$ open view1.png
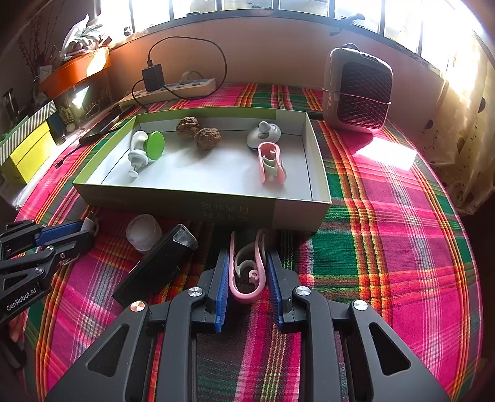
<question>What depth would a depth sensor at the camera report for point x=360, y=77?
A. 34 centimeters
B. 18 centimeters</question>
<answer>B</answer>
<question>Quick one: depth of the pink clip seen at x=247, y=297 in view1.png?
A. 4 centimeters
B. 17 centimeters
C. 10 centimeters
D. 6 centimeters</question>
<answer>C</answer>
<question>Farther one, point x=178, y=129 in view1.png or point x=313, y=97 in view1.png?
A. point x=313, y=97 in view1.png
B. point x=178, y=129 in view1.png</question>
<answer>A</answer>
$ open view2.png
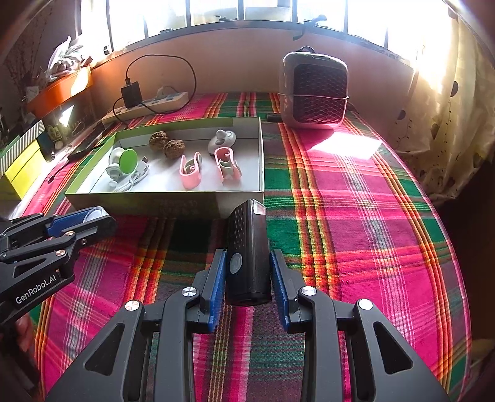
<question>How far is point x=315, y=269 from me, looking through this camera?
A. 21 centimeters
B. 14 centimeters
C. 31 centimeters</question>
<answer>B</answer>
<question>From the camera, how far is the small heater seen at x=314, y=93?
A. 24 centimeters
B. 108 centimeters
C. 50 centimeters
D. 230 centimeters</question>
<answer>A</answer>
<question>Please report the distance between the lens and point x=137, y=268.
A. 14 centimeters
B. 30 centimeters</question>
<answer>A</answer>
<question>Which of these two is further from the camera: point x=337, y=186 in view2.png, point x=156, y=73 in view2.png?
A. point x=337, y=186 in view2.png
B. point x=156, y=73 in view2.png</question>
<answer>B</answer>
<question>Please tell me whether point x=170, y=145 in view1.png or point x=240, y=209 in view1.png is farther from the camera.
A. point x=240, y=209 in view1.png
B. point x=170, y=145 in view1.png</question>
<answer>B</answer>
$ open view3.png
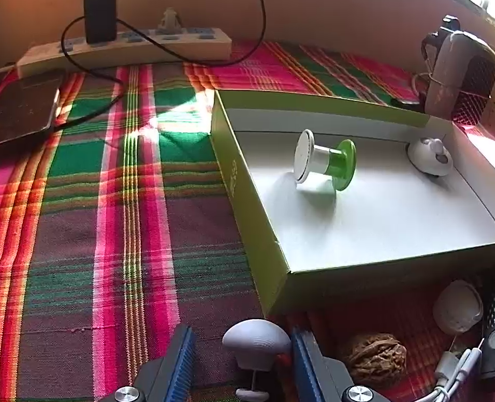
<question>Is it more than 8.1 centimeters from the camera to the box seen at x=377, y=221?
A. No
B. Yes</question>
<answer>B</answer>
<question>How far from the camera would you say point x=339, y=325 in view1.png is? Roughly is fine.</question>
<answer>6 centimeters</answer>
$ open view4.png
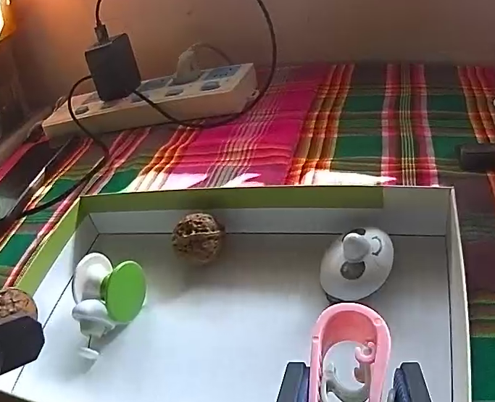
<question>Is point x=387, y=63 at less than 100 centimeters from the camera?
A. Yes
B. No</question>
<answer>A</answer>
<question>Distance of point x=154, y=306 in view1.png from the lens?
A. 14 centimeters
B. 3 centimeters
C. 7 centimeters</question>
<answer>C</answer>
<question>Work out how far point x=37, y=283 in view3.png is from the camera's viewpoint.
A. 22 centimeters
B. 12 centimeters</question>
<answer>B</answer>
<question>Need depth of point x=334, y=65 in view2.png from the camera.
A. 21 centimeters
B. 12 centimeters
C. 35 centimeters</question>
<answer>A</answer>
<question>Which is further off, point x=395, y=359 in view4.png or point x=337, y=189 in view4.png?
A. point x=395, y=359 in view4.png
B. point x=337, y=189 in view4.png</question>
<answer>B</answer>
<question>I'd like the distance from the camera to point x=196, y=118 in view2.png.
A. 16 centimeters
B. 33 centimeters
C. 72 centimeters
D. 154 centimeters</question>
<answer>B</answer>
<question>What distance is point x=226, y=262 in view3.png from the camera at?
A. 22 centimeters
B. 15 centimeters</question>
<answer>B</answer>
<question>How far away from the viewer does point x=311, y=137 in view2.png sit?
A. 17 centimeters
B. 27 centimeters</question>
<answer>B</answer>
